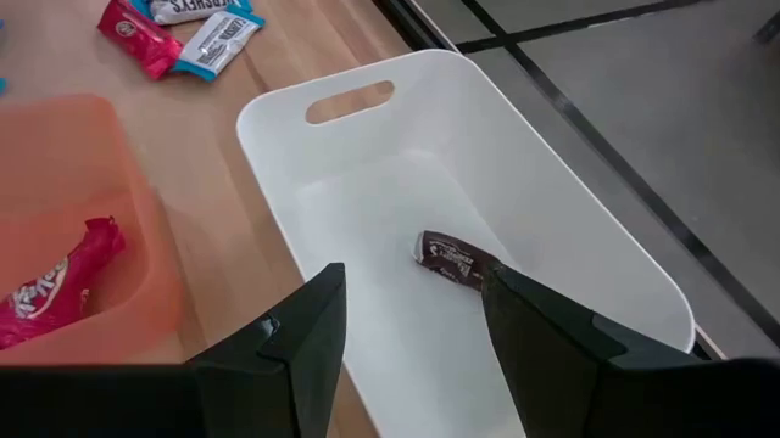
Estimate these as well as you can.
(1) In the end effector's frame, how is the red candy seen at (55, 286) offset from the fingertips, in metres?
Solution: 0.172 m to the left / 0.043 m down / 0.070 m forward.
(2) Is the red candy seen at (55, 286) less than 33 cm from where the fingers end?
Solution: Yes.
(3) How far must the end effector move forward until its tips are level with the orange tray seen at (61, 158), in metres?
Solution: About 0.119 m.
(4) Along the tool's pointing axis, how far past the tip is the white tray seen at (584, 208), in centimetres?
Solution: About 8.5 cm.
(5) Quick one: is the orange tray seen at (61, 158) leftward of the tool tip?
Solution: Yes.
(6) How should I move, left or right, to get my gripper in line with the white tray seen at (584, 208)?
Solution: Right.
